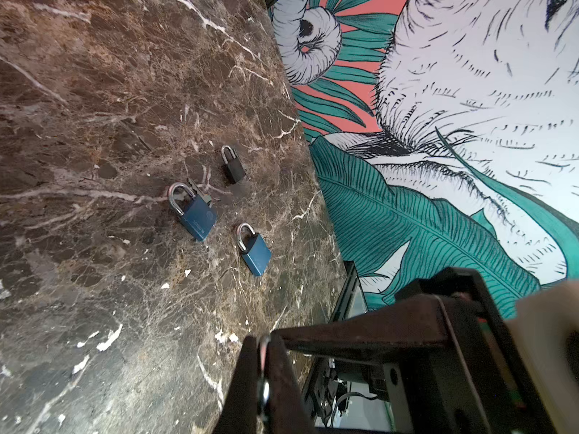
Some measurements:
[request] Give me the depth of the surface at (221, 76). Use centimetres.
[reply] 37 cm.
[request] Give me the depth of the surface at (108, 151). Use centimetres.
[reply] 20 cm.
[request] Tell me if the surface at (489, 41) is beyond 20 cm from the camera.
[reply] Yes.
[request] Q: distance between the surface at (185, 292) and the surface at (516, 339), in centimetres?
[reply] 24 cm.
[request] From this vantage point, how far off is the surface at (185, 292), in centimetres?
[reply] 24 cm.
